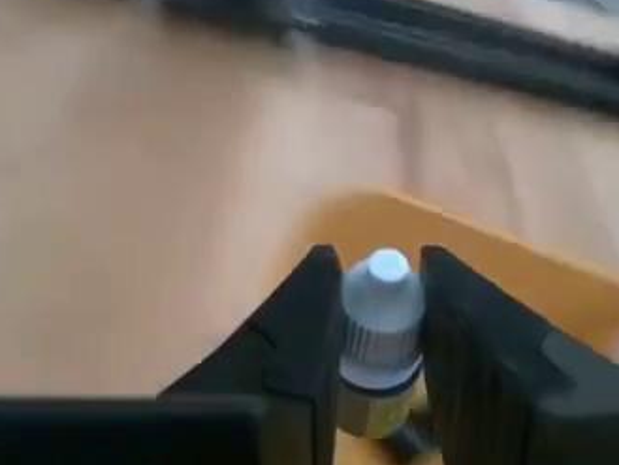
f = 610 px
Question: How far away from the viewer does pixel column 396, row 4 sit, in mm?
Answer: 471 mm

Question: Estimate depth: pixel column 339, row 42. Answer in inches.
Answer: 17 in

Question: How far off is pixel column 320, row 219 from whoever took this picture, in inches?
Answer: 9 in

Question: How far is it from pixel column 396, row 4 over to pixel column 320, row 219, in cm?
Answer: 30 cm

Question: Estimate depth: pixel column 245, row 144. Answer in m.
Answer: 0.34 m

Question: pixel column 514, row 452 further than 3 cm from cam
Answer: Yes

